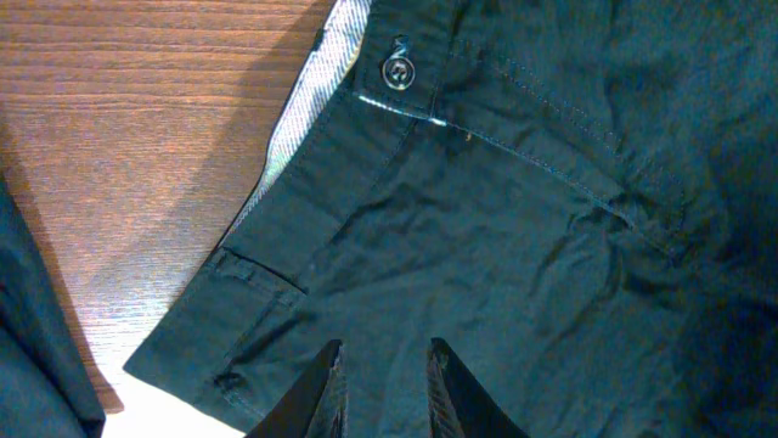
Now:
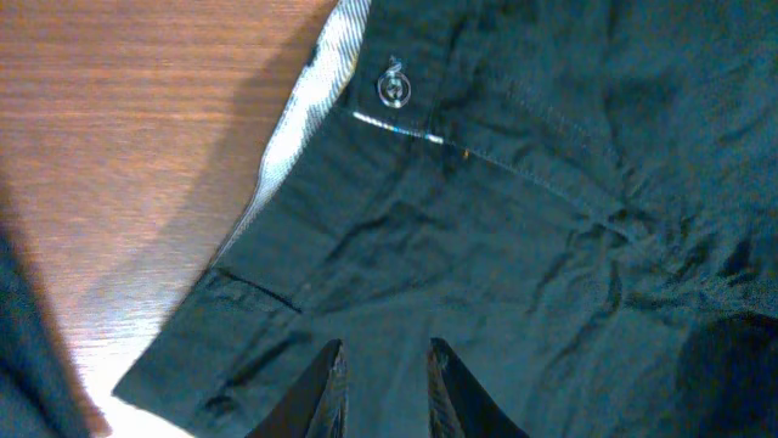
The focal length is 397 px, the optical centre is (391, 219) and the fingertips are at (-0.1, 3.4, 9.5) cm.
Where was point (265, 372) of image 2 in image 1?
[272, 350]
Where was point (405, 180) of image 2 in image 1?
[409, 162]
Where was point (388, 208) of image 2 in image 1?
[392, 190]
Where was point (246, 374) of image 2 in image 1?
[252, 351]
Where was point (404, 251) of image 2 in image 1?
[407, 233]
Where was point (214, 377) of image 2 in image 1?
[221, 355]
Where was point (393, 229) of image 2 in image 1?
[397, 211]
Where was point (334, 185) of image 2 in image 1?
[339, 167]
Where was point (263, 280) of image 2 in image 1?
[269, 260]
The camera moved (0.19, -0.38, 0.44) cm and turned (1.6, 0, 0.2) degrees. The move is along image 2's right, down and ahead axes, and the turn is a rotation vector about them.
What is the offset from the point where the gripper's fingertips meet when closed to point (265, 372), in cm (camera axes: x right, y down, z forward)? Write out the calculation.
In image 1: (272, 350)
Lens distortion: small
Without the rotation = (272, 350) rotated by (-1.6, 0, -0.2) degrees = (271, 363)
Disparity in y = 363 - 372 = -9 px, too small to triangulate
Estimated depth: about 21.9 cm
Right of the camera = (x - centre x) * depth / focal length = (265 - 391) * 21.9 / 397 = -7.0 cm
Down from the camera = (y - centre y) * depth / focal length = (372 - 219) * 21.9 / 397 = 8.4 cm
From the fingertips = (right, down, depth) - fingertips = (-7.0, 8.4, 21.9) - (-0.1, 3.4, 9.5) = (-6.9, 5.0, 12.4) cm
Between the fingers? no
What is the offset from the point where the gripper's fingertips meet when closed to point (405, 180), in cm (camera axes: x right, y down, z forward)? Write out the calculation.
In image 1: (409, 162)
Lens distortion: small
Without the rotation = (409, 162) rotated by (-1.6, 0, -0.2) degrees = (409, 173)
Disparity in y = 173 - 180 = -7 px, too small to triangulate
Estimated depth: about 19.5 cm
Right of the camera = (x - centre x) * depth / focal length = (405 - 391) * 19.5 / 397 = 0.7 cm
Down from the camera = (y - centre y) * depth / focal length = (180 - 219) * 19.5 / 397 = -1.9 cm
From the fingertips = (right, down, depth) - fingertips = (0.7, -1.9, 19.5) - (-0.1, 3.4, 9.5) = (0.8, -5.3, 10.0) cm
Between the fingers? no
